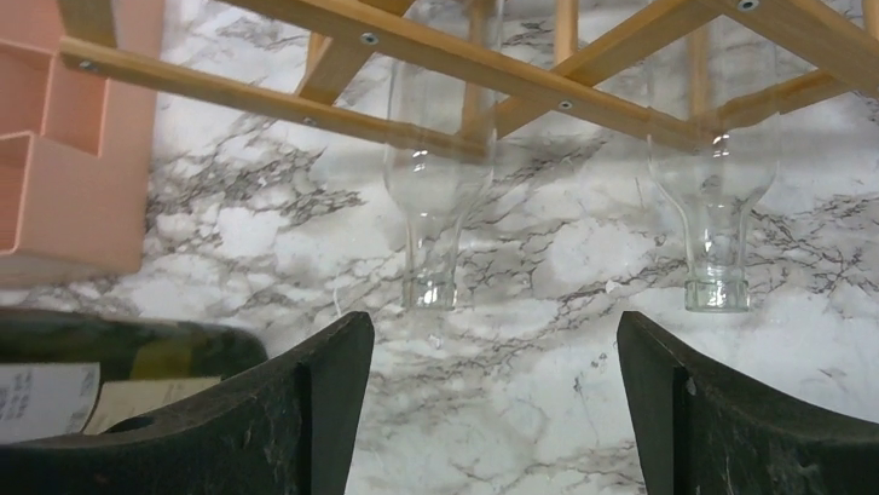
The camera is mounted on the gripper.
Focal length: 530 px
Along the image's vertical axis, the bottle at (94, 368) is displaced from the rack at (866, 59) in this direction: down.
Which way the bottle at (94, 368) moves to reach the rack at (866, 59), left or right in the image: right.
